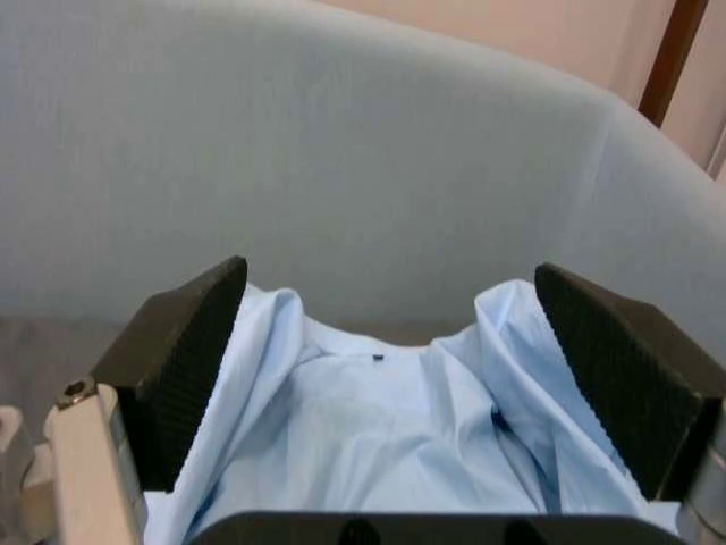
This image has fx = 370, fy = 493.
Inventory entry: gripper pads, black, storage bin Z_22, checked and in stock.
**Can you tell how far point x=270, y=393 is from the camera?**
30.2cm

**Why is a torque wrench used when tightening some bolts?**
It lets you tighten a bolt to a set torque, so it is neither too loose nor too tight.

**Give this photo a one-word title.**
Laundry

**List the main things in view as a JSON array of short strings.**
["light blue shirt", "two black gripper fingers", "pale blue-grey upright panel", "pale wall", "brown strip"]

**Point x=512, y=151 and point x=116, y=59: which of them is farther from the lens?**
Point x=512, y=151

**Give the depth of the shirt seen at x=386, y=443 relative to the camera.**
37.0cm

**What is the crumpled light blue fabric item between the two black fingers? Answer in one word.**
Shirt

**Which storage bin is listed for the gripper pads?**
The gripper pads are listed in storage bin Z_22.

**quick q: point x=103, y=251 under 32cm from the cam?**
No

